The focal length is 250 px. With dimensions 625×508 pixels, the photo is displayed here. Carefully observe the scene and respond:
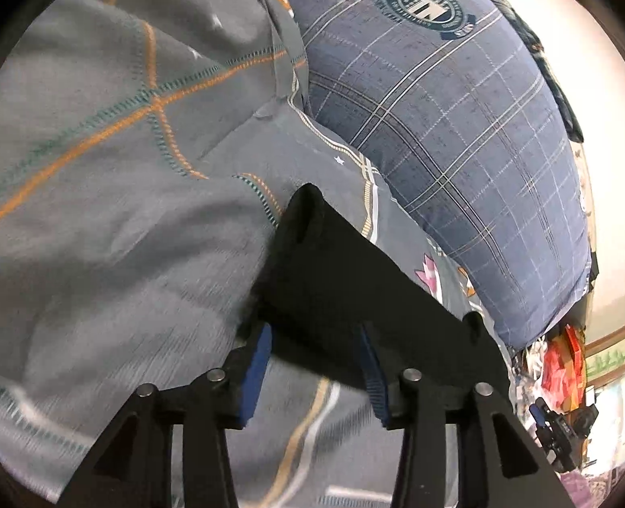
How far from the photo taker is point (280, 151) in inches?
9.17

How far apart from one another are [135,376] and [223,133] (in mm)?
194

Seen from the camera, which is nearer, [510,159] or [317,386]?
[317,386]

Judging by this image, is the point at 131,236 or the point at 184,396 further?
the point at 131,236

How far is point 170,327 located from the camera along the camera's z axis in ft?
0.359

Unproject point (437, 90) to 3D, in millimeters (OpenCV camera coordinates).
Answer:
(197, -261, 290)

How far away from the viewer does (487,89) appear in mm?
270

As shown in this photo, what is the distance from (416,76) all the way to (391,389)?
40.7 centimetres

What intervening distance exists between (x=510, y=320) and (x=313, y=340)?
2.428ft

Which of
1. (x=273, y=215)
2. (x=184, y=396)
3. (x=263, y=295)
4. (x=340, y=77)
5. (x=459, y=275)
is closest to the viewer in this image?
(x=184, y=396)

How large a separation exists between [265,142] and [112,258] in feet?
0.594

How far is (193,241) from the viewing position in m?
0.137

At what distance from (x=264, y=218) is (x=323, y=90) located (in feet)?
0.879

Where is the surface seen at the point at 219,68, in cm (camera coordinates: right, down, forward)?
(-7.6, -15.2, 14.9)

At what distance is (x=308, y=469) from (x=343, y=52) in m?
0.467

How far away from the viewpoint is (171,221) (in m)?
0.124

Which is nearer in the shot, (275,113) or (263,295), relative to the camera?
(263,295)

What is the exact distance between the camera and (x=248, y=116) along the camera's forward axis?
0.219 meters

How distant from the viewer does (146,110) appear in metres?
0.105

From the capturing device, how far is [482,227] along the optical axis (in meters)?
0.414

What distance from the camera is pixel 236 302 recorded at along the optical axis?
14.0cm

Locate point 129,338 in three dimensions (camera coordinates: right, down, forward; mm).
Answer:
(-91, 41, 92)

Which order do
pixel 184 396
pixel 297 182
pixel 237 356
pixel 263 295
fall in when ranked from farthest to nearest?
pixel 297 182, pixel 263 295, pixel 237 356, pixel 184 396
